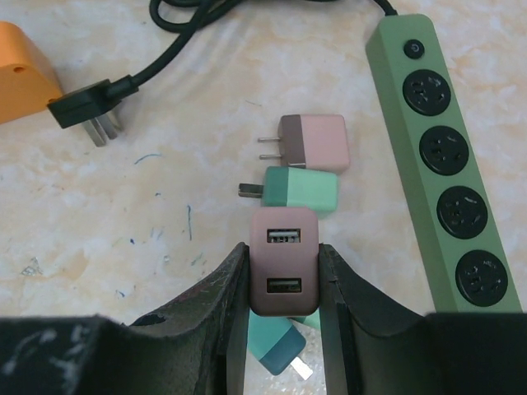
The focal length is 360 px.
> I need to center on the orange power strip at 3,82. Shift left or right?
left
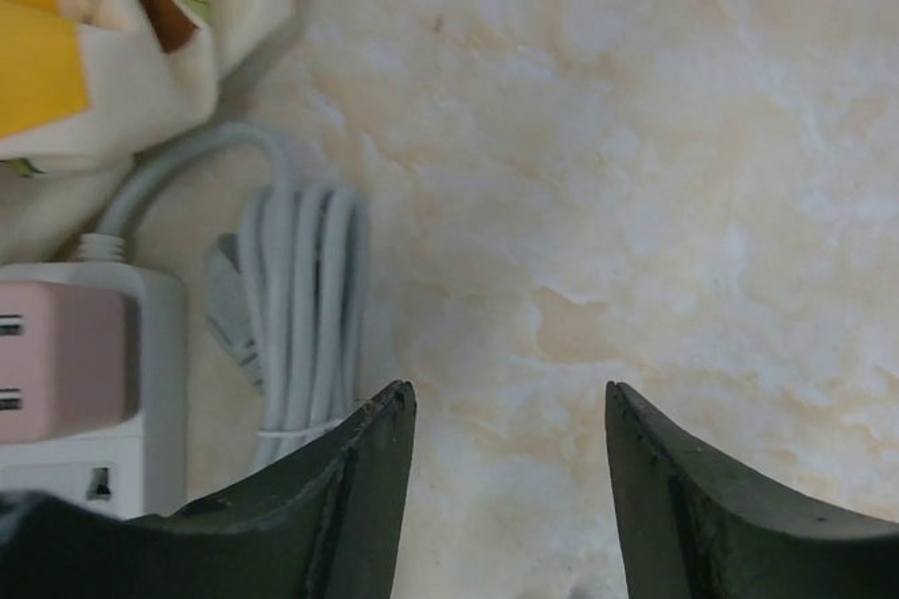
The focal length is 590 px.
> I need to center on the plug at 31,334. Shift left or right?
left
